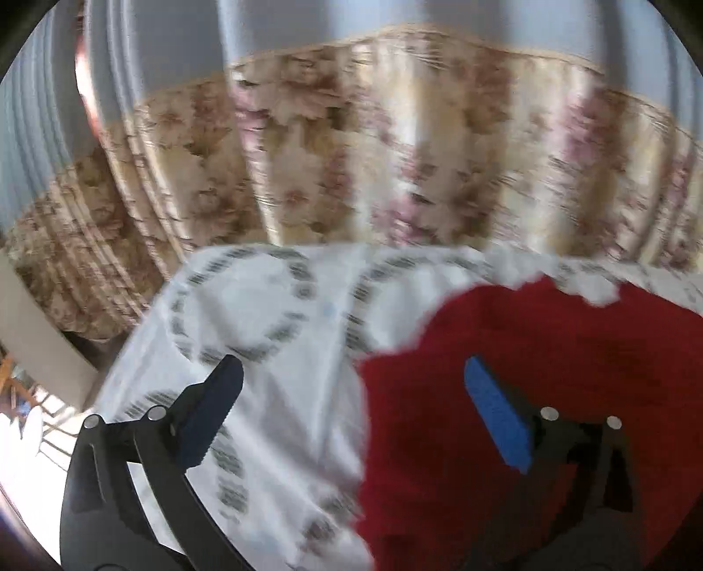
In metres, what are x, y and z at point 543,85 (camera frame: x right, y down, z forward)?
(0.263, -0.269, 0.225)

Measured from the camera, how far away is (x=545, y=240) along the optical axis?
35.1 cm

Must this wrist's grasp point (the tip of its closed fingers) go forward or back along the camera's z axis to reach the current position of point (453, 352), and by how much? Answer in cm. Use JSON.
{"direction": "forward", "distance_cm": 2.5}

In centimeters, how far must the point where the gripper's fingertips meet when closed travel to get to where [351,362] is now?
7.4

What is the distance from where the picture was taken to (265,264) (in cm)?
29.4

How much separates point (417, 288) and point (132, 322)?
1.134 meters

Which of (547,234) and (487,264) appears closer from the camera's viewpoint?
(487,264)

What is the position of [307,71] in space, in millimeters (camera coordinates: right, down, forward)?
(-67, -319, 319)

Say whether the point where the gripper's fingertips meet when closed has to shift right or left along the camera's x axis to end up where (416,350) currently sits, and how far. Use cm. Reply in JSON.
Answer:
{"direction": "right", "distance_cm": 4.1}

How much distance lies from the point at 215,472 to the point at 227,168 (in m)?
0.509

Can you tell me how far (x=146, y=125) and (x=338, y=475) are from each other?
527mm

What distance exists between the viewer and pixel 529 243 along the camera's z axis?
0.383 metres

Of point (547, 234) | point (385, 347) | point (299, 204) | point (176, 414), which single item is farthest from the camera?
point (299, 204)

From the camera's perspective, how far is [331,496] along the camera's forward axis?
12.5cm

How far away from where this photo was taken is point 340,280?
265 mm

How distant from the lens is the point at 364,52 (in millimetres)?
276

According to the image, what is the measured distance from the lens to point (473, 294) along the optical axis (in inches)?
7.65

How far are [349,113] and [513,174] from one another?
0.928 feet

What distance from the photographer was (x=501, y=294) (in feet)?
0.663

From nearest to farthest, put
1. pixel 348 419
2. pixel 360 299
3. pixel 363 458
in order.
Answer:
pixel 363 458, pixel 348 419, pixel 360 299

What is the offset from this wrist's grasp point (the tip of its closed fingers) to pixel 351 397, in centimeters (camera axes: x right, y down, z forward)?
(0.0, 4.6, 4.7)

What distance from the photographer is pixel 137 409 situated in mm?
170

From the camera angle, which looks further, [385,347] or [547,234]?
[547,234]

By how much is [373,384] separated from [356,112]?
1.279 feet

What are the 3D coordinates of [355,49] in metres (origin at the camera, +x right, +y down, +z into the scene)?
(0.005, -0.332, 0.283)

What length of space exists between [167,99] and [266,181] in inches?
9.69

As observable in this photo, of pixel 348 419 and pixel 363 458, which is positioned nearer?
pixel 363 458
